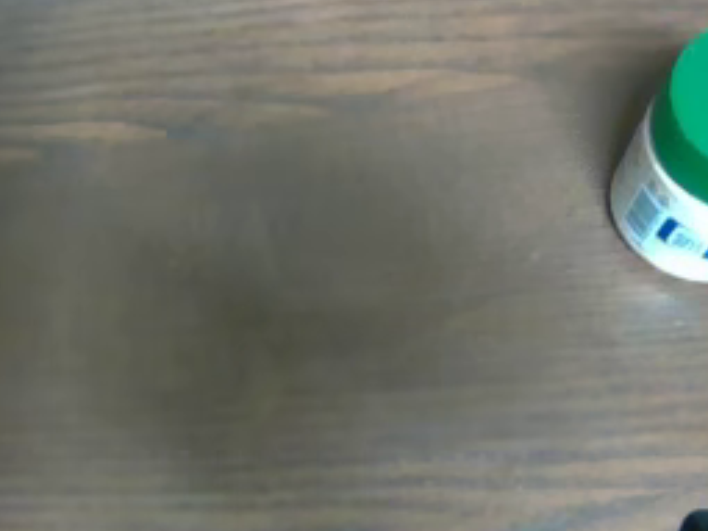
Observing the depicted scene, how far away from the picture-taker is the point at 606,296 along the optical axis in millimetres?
377

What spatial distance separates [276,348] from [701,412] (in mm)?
161

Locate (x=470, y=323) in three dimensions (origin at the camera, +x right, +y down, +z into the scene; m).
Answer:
(0.045, 0.023, 0.372)

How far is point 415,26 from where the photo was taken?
0.427 m

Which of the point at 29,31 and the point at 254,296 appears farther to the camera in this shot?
the point at 29,31

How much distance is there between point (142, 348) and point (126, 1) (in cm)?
18.1

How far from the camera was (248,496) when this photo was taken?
0.345 meters

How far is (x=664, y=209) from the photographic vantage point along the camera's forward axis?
1.124 ft

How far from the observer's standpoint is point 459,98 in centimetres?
41.2

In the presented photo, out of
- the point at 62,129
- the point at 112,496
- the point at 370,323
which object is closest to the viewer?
the point at 112,496

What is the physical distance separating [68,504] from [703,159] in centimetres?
25.9

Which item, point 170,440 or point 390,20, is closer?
point 170,440

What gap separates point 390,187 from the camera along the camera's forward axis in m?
0.395

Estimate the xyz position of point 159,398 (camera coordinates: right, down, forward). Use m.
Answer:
(-0.079, 0.054, 0.359)

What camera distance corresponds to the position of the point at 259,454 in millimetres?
351

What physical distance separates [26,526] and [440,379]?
0.171m

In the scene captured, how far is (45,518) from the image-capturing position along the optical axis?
0.340 meters

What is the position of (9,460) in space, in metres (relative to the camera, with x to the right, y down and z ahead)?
(-0.138, 0.078, 0.348)

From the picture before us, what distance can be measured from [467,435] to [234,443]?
0.089 m

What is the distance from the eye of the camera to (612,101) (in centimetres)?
41.1

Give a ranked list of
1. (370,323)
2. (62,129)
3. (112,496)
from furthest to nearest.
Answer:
(62,129)
(370,323)
(112,496)

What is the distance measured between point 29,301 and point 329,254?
0.130 meters

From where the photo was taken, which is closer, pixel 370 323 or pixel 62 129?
pixel 370 323
